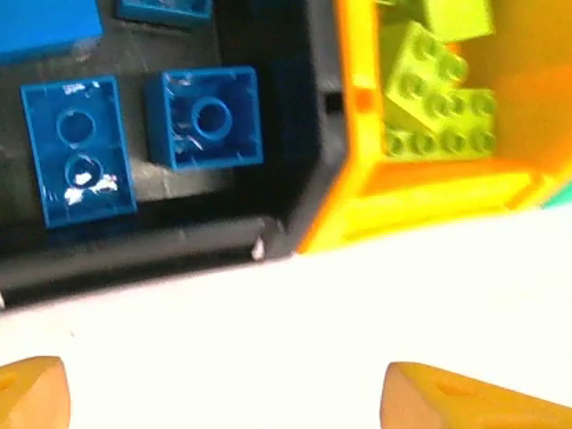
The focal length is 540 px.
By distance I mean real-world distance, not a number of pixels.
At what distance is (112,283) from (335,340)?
12.0 cm

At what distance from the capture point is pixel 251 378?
0.246 m

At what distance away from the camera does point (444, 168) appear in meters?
0.234

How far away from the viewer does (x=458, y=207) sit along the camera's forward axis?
232 millimetres

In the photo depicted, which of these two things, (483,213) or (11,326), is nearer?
(11,326)

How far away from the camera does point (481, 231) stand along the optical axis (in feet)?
0.956

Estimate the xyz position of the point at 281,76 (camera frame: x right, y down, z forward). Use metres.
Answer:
(-0.001, -0.044, 0.173)

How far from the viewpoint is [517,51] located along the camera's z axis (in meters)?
0.239

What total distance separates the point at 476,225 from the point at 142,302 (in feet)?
0.566

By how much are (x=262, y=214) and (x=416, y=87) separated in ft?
0.251

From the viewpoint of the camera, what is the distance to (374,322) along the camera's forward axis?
0.270 metres

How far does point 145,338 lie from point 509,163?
0.173 meters

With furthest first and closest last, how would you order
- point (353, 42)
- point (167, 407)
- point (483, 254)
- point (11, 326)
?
point (483, 254) → point (167, 407) → point (11, 326) → point (353, 42)

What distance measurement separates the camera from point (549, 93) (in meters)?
0.231

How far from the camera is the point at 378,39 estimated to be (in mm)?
214

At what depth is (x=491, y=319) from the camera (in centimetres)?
30.1

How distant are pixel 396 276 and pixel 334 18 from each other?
0.495 feet

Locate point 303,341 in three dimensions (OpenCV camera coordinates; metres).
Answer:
(0.008, 0.058, 0.255)

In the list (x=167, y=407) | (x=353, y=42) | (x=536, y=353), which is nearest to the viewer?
(x=353, y=42)

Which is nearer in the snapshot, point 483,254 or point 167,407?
point 167,407

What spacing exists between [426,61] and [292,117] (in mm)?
67

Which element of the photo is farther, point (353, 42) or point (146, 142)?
point (146, 142)

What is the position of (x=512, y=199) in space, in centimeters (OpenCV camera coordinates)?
(9.7, -0.7, 24.6)
